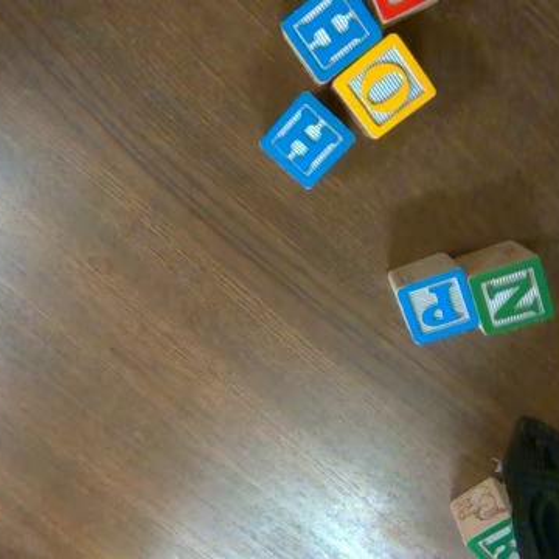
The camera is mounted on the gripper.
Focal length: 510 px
The span of the blue-faced wooden letter cube @ x=306, y=142 from edge to edge is 30 millimeters.
